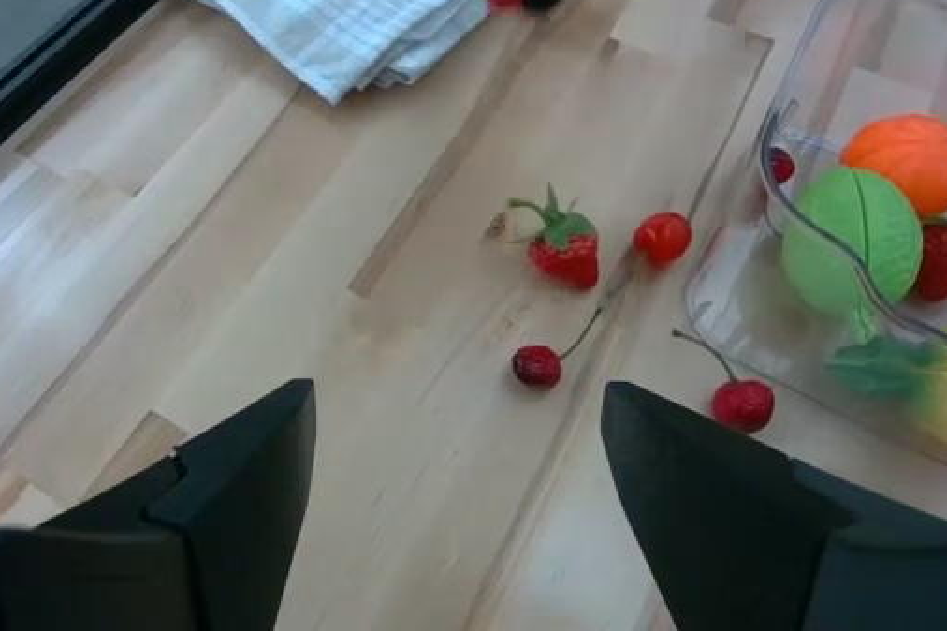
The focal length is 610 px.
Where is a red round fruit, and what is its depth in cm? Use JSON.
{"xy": [665, 231], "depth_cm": 28.3}
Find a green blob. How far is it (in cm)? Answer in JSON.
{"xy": [852, 201], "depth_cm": 25.0}
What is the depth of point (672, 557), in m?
0.084
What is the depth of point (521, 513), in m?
0.249
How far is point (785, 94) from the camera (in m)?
0.340
